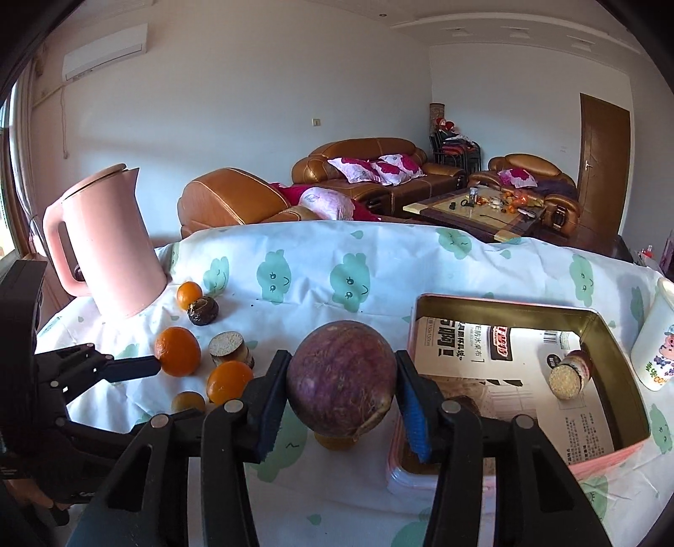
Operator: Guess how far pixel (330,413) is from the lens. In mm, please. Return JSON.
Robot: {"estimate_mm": 82}
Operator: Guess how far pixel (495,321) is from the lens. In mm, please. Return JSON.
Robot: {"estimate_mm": 204}
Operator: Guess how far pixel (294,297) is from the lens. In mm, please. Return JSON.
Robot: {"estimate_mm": 288}
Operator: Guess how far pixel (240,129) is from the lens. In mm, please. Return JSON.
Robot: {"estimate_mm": 1917}
